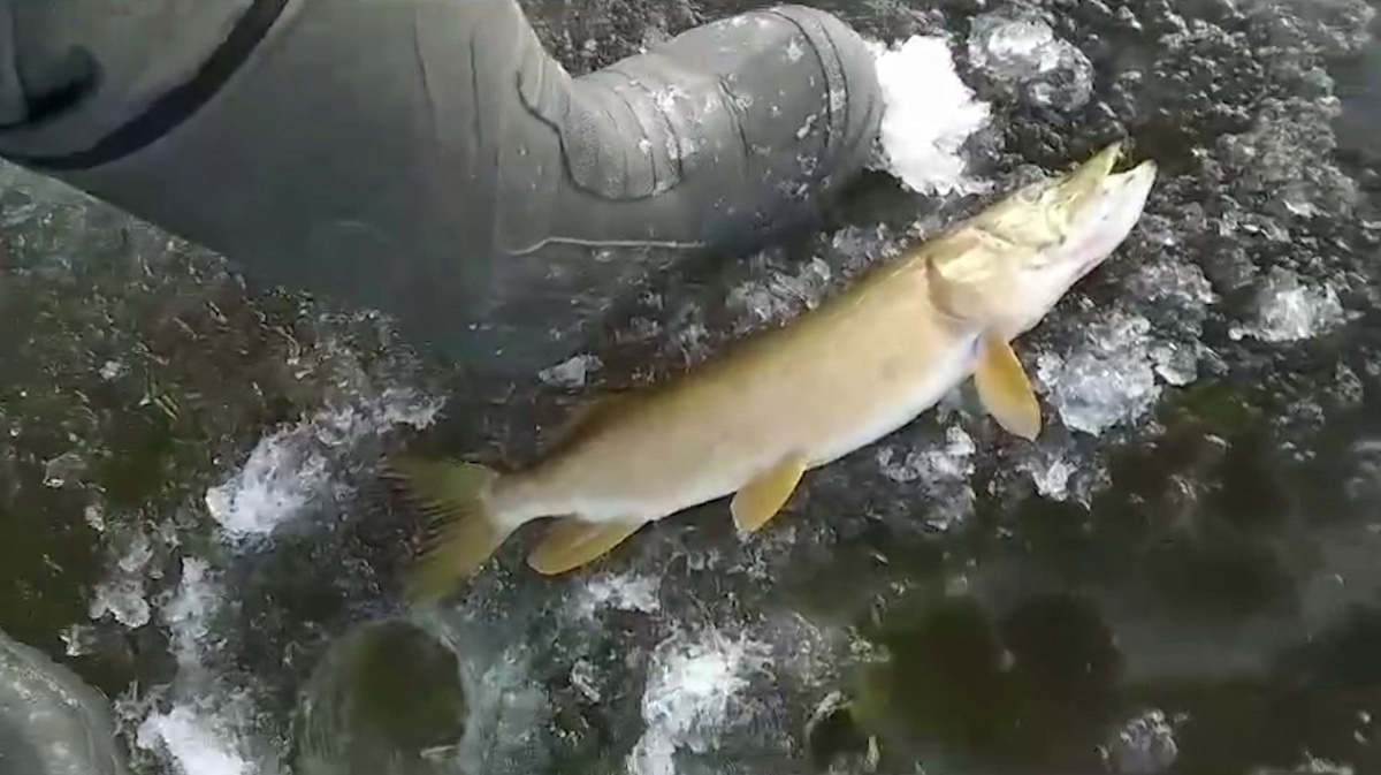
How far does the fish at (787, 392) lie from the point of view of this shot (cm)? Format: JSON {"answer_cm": 134.2}
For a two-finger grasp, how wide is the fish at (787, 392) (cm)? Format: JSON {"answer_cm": 9.3}
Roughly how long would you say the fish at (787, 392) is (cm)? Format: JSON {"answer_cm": 52.0}
